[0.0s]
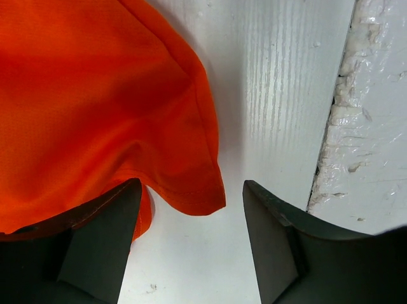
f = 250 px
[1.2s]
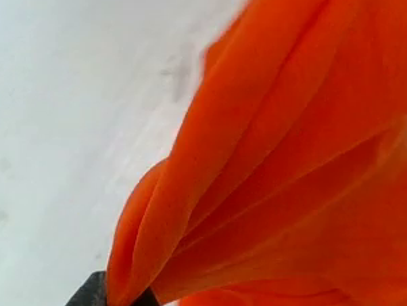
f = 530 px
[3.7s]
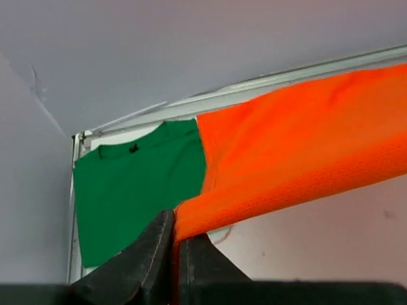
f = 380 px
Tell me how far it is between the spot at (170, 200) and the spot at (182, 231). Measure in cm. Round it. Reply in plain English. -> The estimated distance from the spot at (182, 231) to the spot at (170, 200) is 50 cm.
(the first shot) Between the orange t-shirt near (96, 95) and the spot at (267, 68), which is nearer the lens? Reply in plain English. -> Between the orange t-shirt near (96, 95) and the spot at (267, 68), the nearer to the camera turns out to be the orange t-shirt near (96, 95).
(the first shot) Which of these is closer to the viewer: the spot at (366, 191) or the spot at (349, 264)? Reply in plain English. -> Comparing the spot at (366, 191) with the spot at (349, 264), the nearer to the camera is the spot at (349, 264).
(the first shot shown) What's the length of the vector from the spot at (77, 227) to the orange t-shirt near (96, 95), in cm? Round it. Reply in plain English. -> Measured in 3D, the distance from the spot at (77, 227) to the orange t-shirt near (96, 95) is 8 cm.
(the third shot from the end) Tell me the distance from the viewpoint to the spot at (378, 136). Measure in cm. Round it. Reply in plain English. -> From where the picture was taken, the spot at (378, 136) is about 17 cm away.
